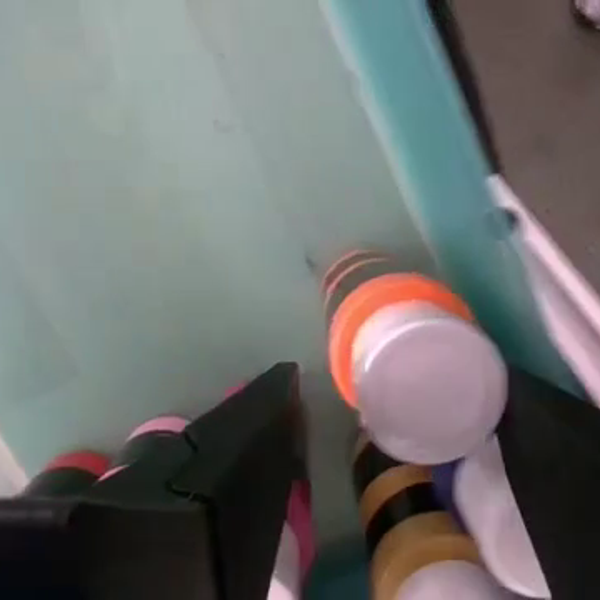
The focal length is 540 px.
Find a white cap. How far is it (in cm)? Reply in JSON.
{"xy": [429, 364], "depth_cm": 9.7}
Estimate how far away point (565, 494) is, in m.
0.077
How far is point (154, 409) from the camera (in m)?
0.197
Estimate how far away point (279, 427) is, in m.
0.088
